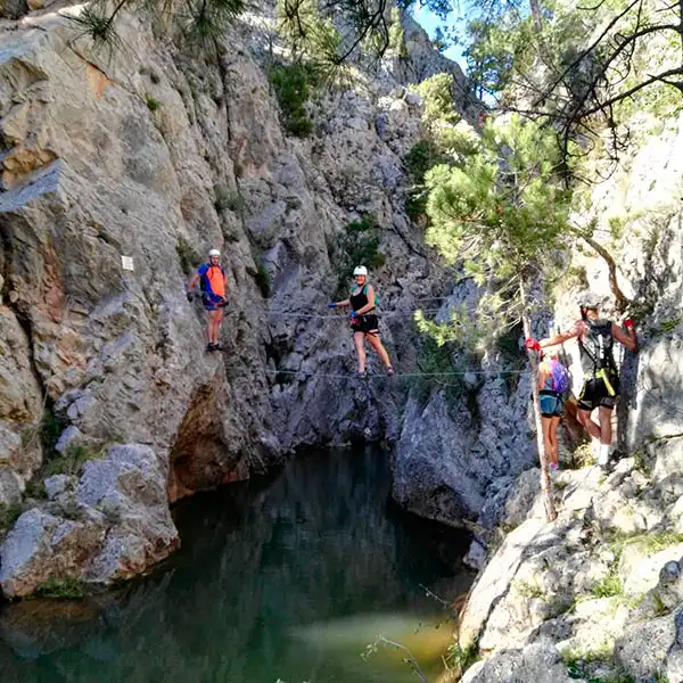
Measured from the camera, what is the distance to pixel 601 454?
7621 mm

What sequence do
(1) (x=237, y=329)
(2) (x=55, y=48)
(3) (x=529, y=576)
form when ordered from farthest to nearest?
(1) (x=237, y=329) → (2) (x=55, y=48) → (3) (x=529, y=576)

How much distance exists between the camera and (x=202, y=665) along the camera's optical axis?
7.29 m

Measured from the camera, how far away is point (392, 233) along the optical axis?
2758 cm

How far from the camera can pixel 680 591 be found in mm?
4441

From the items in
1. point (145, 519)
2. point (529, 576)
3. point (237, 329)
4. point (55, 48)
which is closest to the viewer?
point (529, 576)

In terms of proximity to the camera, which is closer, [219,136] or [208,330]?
[208,330]

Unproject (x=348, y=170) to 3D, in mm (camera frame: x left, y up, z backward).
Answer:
(-323, 7469, -27484)

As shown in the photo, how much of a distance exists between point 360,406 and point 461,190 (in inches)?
700

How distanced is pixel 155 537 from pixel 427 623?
4.34 meters

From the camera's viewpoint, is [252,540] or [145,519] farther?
[252,540]

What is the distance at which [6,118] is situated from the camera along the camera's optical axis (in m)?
10.7

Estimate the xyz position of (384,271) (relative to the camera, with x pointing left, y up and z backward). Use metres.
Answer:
(-1.78, 2.92, -26.25)

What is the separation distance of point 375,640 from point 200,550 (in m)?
4.54

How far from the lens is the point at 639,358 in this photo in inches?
295

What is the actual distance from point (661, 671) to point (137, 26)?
15694 mm

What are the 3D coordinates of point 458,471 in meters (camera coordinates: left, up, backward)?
(-2.33, -2.61, -12.61)

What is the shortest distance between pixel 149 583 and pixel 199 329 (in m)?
5.52

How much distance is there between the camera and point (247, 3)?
4605 mm

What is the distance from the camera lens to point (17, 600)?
8094 millimetres

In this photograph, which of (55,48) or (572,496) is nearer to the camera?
(572,496)

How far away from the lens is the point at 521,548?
7301 mm

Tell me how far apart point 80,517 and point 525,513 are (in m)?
6.26
